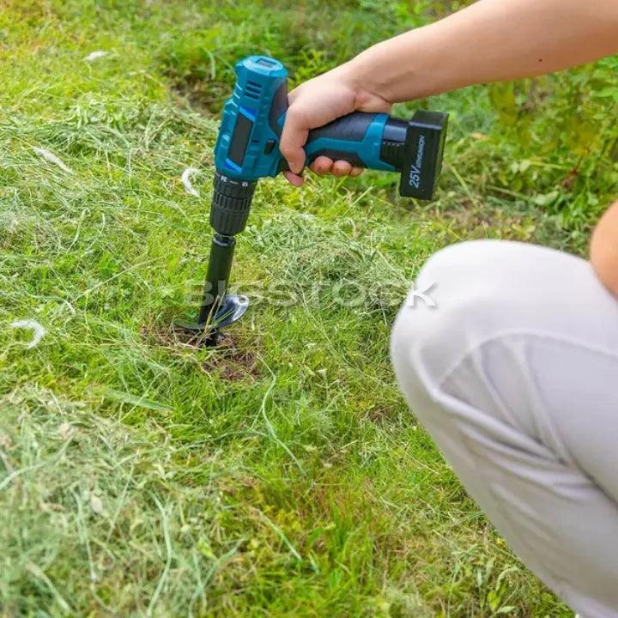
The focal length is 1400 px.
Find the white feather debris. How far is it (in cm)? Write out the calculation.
Pixel: (52, 159)
Endpoints: (34, 147), (72, 171)
Apparent span = sqrt((72 - 34)^2 + (171 - 147)^2) = 45 px
Real span: about 5.5 cm
Distance from the camera = focal length * real span / apparent span = 1400 * 5.5 / 45 = 171.1 cm
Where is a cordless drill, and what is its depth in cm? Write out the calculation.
Pixel: (264, 159)
Endpoints: (184, 324), (439, 112)
Apparent span = sqrt((439 - 184)^2 + (324 - 112)^2) = 332 px
Real span: about 31.2 cm
Distance from the camera = focal length * real span / apparent span = 1400 * 31.2 / 332 = 131.6 cm
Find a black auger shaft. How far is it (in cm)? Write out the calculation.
Pixel: (216, 276)
Endpoints: (204, 327), (226, 236)
Apparent span = sqrt((226 - 204)^2 + (327 - 236)^2) = 94 px
Real span: about 9.7 cm
Distance from the camera = focal length * real span / apparent span = 1400 * 9.7 / 94 = 144.5 cm
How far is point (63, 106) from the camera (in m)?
1.87
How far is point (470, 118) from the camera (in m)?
2.17
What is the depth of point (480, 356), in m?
1.10
